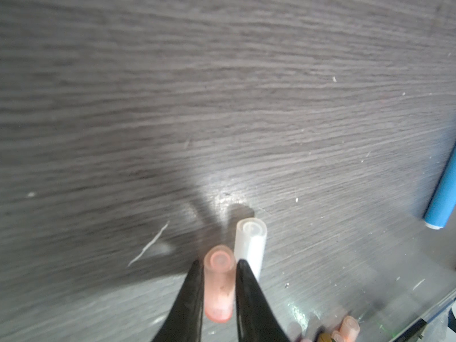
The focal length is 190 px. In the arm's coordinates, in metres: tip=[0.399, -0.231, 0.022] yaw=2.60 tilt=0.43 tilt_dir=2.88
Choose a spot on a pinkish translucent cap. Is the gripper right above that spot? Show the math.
Pinkish translucent cap: pixel (219, 291)
Where the gripper would land: (217, 273)
Gap right in the picture ≈ -0.001 m
Gap up in the picture ≈ -0.005 m
Picture right, in the arm's axes = (cos(yaw), sin(yaw)) = (cos(2.60), sin(2.60)) = (-0.857, 0.516)
Picture up, in the arm's axes = (-sin(yaw), cos(yaw)) = (-0.516, -0.857)
Move = gap right × picture right + gap up × picture up = -0.001 × (-0.857, 0.516) + (-0.005) × (-0.516, -0.857) = (0.003, 0.004) m
New position = tip + move = (0.399, -0.231) + (0.003, 0.004) = (0.402, -0.227) m
Distance to move = √(0.003² + 0.004²) = 0.005 m
Lined up (within 0.02 m)? 0.005 < 0.02, so yes
